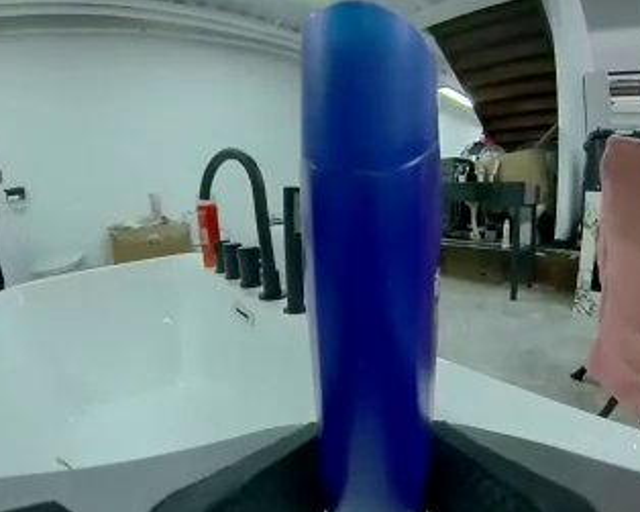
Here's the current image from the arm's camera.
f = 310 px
distance point (x=251, y=96) to point (x=219, y=427) (feet) ... 11.4
point (x=223, y=27) distance from viewpoint (feet) ... 8.8
depth of point (x=251, y=96) (feet) ... 11.0
point (x=280, y=131) depth from viewpoint (feet) ... 12.0
distance from camera to point (x=265, y=129) (feet) ... 11.6
depth reading for point (x=219, y=427) (feet) ... 2.7
